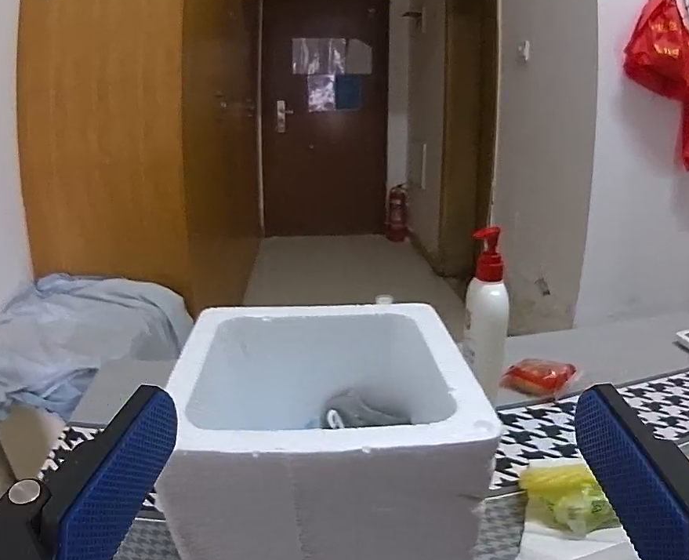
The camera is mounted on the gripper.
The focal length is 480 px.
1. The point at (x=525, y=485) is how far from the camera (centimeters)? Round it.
35cm
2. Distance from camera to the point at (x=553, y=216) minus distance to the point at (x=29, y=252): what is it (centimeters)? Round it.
26cm
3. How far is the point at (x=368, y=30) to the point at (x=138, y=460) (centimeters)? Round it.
399cm
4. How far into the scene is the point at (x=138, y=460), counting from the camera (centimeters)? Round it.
9cm
